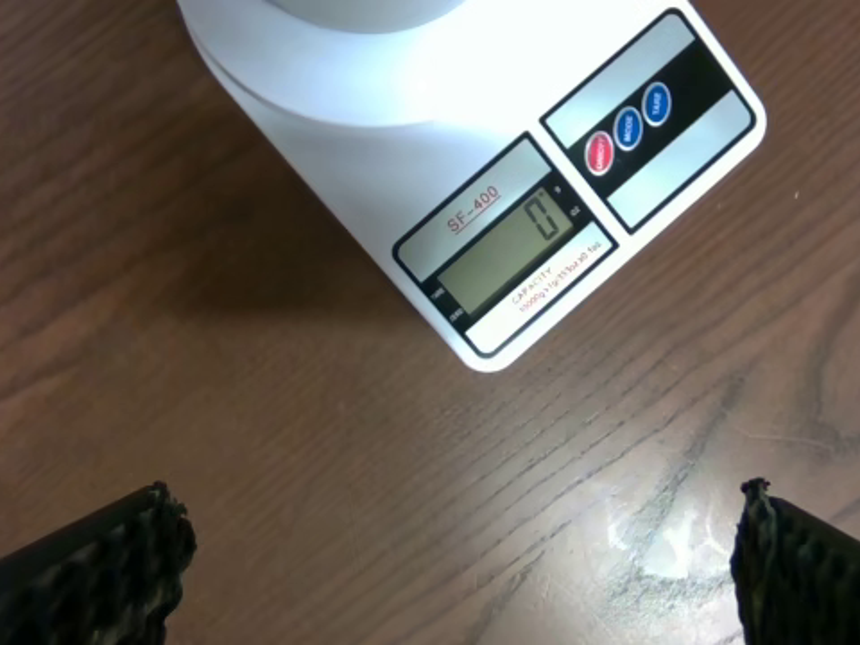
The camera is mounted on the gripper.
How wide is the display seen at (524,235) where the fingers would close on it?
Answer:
1.9 cm.
